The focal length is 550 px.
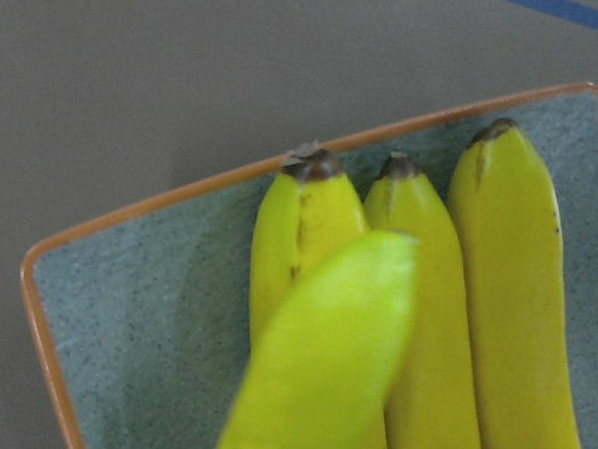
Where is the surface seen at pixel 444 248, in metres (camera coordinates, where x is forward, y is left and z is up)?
(0.175, -0.046, -0.008)

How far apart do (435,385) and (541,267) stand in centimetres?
5.1

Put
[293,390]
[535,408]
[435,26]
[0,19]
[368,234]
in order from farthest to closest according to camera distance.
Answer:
1. [435,26]
2. [0,19]
3. [535,408]
4. [368,234]
5. [293,390]

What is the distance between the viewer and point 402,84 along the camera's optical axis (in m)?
0.256

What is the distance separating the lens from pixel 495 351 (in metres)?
0.177

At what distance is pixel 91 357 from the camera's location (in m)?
0.152

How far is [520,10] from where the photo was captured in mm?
279

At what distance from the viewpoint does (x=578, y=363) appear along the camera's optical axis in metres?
0.230

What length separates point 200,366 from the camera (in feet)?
0.579

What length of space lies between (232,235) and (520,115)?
0.113 metres

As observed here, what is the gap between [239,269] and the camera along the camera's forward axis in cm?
17.7

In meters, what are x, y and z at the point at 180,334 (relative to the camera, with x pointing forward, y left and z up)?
(0.170, 0.037, -0.035)

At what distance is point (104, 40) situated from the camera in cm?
21.0

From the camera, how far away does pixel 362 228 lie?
0.159 meters

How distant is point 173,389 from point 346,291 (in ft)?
0.238

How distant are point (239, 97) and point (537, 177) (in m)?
0.118

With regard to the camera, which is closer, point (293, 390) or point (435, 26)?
point (293, 390)

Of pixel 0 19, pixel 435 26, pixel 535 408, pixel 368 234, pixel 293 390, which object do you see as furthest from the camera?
pixel 435 26

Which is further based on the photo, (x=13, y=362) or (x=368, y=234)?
(x=13, y=362)

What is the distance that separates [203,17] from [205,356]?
0.135 metres

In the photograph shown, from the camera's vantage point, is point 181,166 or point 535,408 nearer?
point 535,408

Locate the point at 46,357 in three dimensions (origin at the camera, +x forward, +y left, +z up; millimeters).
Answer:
(145, 68, -36)

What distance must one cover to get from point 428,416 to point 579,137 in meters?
0.119
